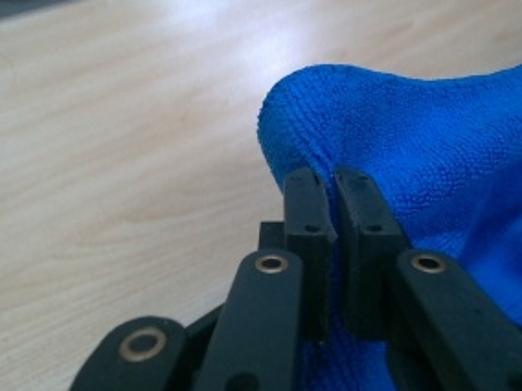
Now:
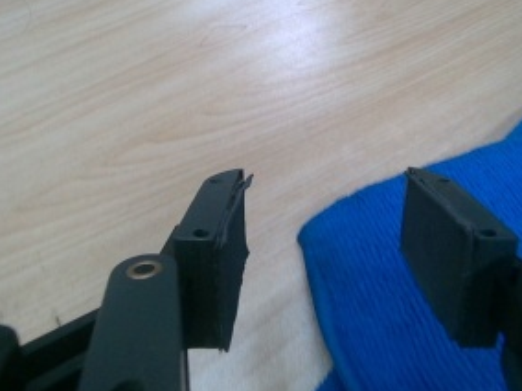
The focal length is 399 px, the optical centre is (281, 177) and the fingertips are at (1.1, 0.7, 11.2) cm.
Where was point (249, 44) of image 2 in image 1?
[230, 121]
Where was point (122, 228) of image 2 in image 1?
[95, 315]
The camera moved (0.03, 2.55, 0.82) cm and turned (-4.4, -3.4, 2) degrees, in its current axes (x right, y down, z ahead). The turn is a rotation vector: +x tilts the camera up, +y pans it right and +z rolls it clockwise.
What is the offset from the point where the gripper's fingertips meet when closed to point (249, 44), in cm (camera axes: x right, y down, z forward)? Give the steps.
Same point in image 1: (230, 121)
Lens distortion: small
Without the rotation = (230, 121) rotated by (4.4, 3.4, -2) degrees = (251, 91)
Parallax in y = 91 - 44 = 47 px
Pixels from centre = 91 - 177 = -86 px
Depth = (focal length × move down - pixels from centre × move ahead) / parallax = (399 × 2.55 - (-86) × 0.82) / 47 = (1017.45 - (-70.52)) / 47 = 1087.97 / 47 = 23.1 cm
Right of the camera = (x - centre x) × depth / focal length = (249 - 281) × 23.1 / 399 = -1.9 cm
Down from the camera = (y - centre y) × depth / focal length = (44 - 177) × 23.1 / 399 = -7.7 cm
From the fingertips = (right, down, depth) - fingertips = (-1.9, -7.7, 23.1) - (1.1, 0.7, 11.2) = (-3.0, -8.4, 11.9) cm
Between the fingers? no
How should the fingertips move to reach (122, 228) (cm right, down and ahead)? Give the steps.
Same point in image 1: (95, 315)
Lens distortion: small
Without the rotation = (95, 315) rotated by (4.4, 3.4, -2) degrees = (131, 284)
Parallax in y = 284 - 228 = 56 px
Pixels from centre = 284 - 177 = 107 px
Depth = (focal length × move down - pixels from centre × move ahead) / parallax = (399 × 2.55 - 107 × 0.82) / 56 = (1017.45 - 87.74) / 56 = 929.71 / 56 = 16.6 cm
Right of the camera = (x - centre x) × depth / focal length = (122 - 281) × 16.6 / 399 = -6.6 cm
Down from the camera = (y - centre y) × depth / focal length = (228 - 177) × 16.6 / 399 = 2.1 cm
From the fingertips = (right, down, depth) - fingertips = (-6.6, 2.1, 16.6) - (1.1, 0.7, 11.2) = (-7.7, 1.4, 5.4) cm
Between the fingers? no
